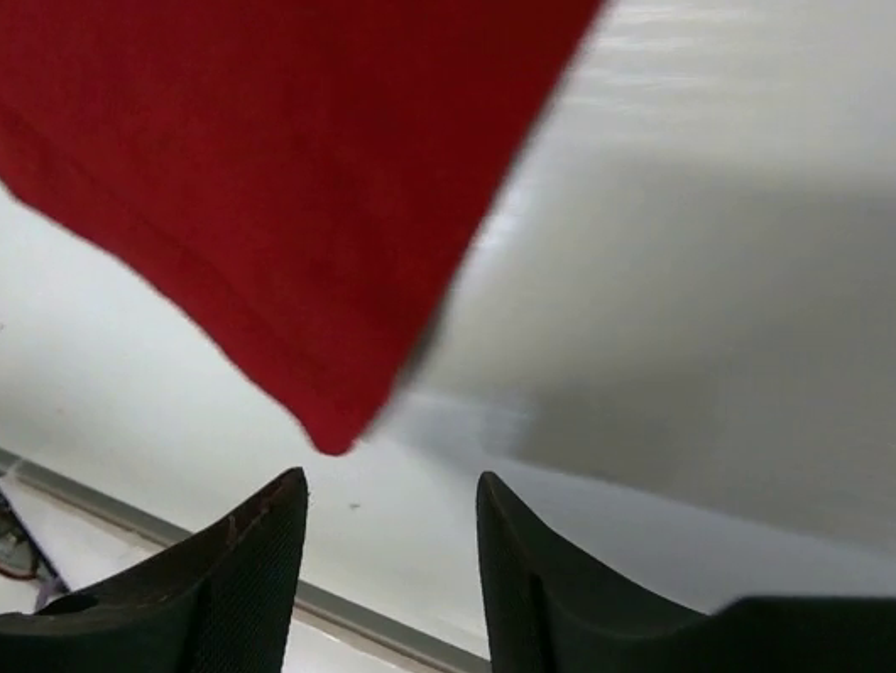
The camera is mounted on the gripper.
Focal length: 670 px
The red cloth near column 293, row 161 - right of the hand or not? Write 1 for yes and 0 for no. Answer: 0
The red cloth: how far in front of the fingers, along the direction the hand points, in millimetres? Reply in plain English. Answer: In the pointing direction, the distance still to close between the jaws and the red cloth is 43mm.
